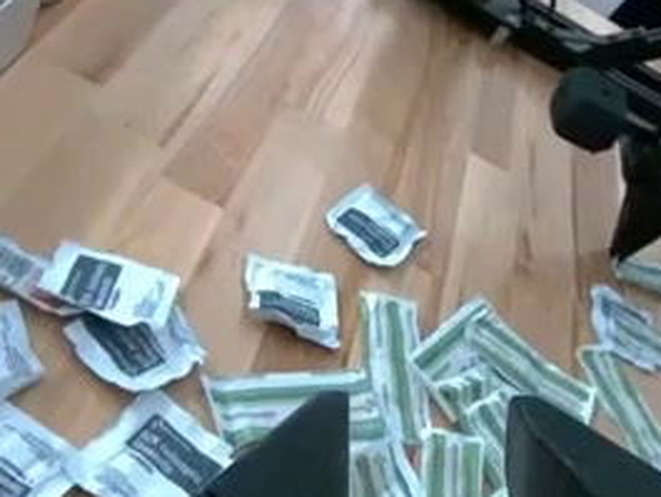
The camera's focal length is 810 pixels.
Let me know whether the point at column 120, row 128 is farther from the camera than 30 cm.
yes

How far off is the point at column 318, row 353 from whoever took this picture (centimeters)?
The camera is 39.5 cm from the point at column 318, row 353.

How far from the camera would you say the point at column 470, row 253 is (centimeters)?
The camera is 50.3 cm from the point at column 470, row 253.

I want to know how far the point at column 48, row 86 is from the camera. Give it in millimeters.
Somewhere near 444 mm.

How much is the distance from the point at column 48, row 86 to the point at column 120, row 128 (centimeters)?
About 4.4 cm.

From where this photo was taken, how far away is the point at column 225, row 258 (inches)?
Maybe 16.3 in.

